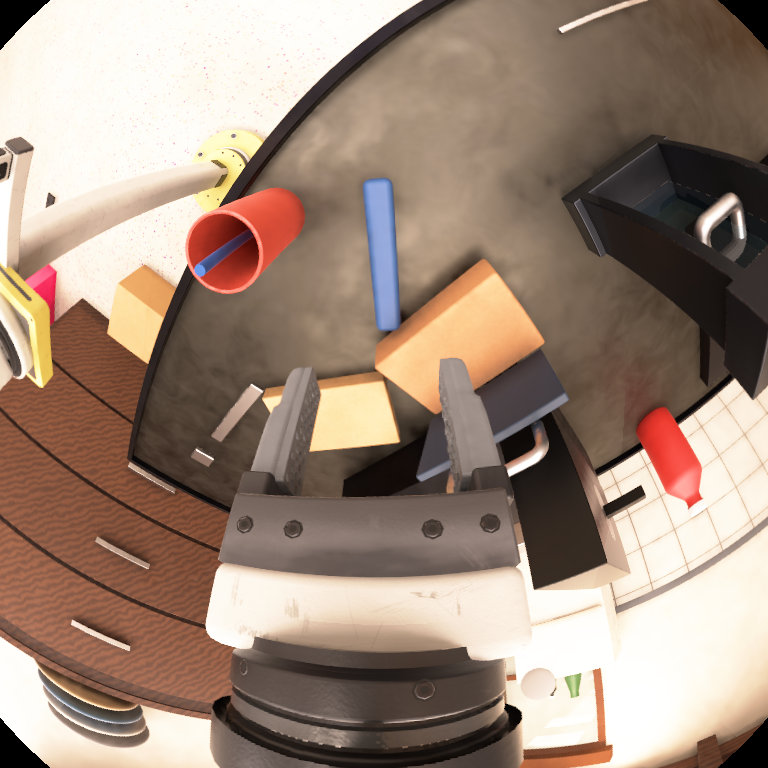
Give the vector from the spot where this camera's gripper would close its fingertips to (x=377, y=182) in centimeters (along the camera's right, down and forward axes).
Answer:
(-0.3, -19.0, 12.0)

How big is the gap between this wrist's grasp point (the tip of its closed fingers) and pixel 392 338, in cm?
25.1

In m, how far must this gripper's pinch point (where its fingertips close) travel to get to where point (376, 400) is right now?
0.310

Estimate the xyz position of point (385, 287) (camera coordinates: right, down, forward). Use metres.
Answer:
(0.002, -0.106, 0.327)

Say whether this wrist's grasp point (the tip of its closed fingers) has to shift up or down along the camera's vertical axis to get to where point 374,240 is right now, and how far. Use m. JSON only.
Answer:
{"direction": "up", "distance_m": 0.144}

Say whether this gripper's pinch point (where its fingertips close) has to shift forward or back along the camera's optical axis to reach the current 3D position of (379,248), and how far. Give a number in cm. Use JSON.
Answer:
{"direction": "forward", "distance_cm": 16.6}

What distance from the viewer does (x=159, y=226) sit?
38.75 inches

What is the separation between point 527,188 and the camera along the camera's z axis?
0.854 ft

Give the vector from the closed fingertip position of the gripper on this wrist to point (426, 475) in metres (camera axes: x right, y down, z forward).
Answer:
(0.049, 0.102, 0.190)

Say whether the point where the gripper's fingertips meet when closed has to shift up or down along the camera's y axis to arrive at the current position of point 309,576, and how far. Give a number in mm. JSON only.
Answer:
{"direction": "down", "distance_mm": 43}

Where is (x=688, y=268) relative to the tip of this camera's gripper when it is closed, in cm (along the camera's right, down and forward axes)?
(22.1, -8.0, 0.0)

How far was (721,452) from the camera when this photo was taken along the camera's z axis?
1.257 m

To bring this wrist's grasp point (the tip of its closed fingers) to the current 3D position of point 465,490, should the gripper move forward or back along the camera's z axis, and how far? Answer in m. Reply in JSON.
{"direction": "back", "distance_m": 0.042}

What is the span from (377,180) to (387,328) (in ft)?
0.563

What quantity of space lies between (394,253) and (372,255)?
0.91 inches

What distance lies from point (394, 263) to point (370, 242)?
1.36 inches

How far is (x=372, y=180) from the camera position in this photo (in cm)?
25.1

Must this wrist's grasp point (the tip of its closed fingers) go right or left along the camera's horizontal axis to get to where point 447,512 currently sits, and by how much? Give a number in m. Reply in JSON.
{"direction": "right", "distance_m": 0.017}

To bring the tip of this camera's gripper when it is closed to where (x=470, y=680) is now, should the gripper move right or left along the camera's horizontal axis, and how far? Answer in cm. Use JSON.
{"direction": "right", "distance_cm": 1.7}

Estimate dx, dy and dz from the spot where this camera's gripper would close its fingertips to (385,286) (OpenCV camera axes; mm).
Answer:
(4, -104, 195)
